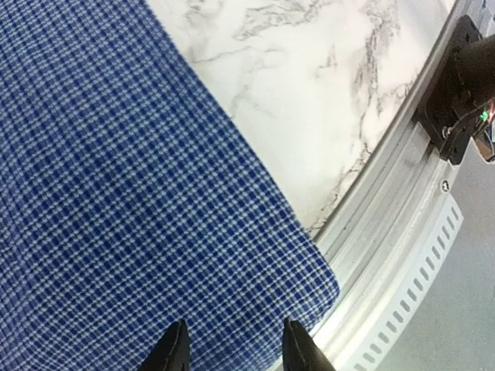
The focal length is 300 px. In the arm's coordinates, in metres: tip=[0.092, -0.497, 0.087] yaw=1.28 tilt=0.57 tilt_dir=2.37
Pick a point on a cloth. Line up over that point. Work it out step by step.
Cloth: at (110, 212)
Going straight down, the gripper lands at: (201, 285)
Offset right in the picture ≈ -0.047 m
Offset up in the picture ≈ 0.040 m
Picture right, in the arm's axes = (cos(yaw), sin(yaw)) = (cos(1.28), sin(1.28)) = (0.287, 0.958)
Picture up, in the arm's axes = (-sin(yaw), cos(yaw)) = (-0.958, 0.287)
Move = offset right × picture right + offset up × picture up = -0.047 × (0.287, 0.958) + 0.040 × (-0.958, 0.287) = (-0.052, -0.034) m
New position = tip + move = (0.092, -0.497) + (-0.052, -0.034) = (0.040, -0.531) m
Distance to move = √((-0.052)² + (-0.034)²) = 0.062 m
Already lined up (within 0.02 m)? 0.062 ≥ 0.02, so no
